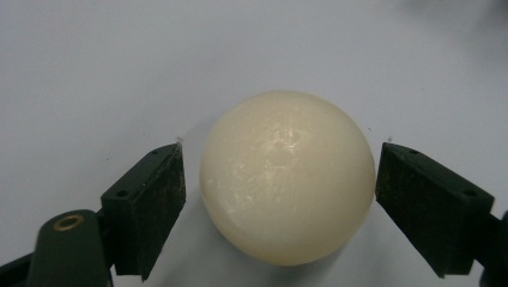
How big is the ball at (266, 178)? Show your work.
Real size ≈ 6.4 cm
Endpoints: (200, 178), (374, 178)
Size in pixels = 374 − 200 = 174 px
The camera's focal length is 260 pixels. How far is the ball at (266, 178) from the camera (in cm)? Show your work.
Depth = focal length × real size / size in pixels = 260 × 6.4 / 174 = 9.6 cm
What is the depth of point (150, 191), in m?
0.07
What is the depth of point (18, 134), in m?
0.13
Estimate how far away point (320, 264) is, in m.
0.11
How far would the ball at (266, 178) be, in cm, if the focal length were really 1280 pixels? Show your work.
Depth = focal length × real size / size in pixels = 1280 × 6.4 / 174 = 47.1 cm
